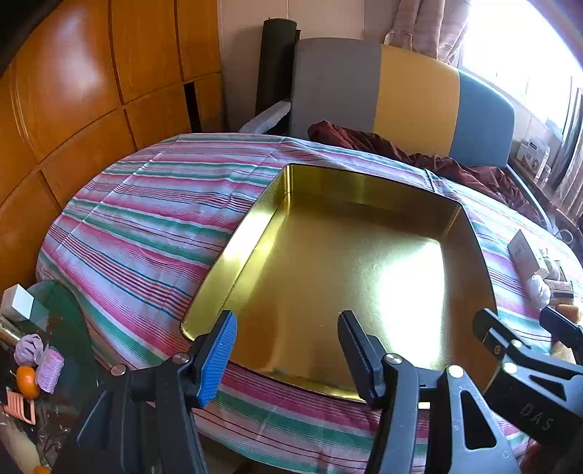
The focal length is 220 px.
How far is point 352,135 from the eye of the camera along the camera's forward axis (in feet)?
1.748

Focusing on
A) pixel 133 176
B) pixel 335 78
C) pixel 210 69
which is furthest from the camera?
pixel 210 69

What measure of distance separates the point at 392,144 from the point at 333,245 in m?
0.436

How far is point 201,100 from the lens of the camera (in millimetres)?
889

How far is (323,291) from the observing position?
22.8 centimetres

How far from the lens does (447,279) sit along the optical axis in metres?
0.230

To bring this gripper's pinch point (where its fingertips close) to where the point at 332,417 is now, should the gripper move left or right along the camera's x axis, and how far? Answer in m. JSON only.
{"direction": "right", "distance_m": 0.038}

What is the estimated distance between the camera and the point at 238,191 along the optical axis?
1.150 ft

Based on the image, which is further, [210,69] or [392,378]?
[210,69]

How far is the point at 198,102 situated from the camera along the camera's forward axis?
2.846 ft

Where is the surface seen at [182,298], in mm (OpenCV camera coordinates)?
(-114, 48, 223)

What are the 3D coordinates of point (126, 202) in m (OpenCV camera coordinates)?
(-0.320, -0.105, 0.357)

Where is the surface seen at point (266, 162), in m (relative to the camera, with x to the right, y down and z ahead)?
(-0.038, -0.180, 0.413)

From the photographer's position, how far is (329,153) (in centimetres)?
43.8

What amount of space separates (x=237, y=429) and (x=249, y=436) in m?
0.012

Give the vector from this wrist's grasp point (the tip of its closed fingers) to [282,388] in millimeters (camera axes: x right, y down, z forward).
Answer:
(-3, 78, 35)

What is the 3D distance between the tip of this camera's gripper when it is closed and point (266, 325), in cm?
8.4

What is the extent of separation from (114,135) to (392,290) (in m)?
0.896

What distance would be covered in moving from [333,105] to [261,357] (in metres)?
0.974

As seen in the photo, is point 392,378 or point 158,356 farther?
point 158,356

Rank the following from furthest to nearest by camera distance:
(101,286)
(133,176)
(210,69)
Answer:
(210,69) → (133,176) → (101,286)

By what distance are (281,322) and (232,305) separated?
0.174 feet

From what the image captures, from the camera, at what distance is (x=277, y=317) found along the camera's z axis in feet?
0.693

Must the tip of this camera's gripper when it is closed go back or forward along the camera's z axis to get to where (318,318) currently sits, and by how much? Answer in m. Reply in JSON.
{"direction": "forward", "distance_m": 0.078}

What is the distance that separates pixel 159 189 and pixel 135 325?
0.942 ft

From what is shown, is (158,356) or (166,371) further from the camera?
(158,356)

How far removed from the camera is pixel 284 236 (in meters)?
0.279
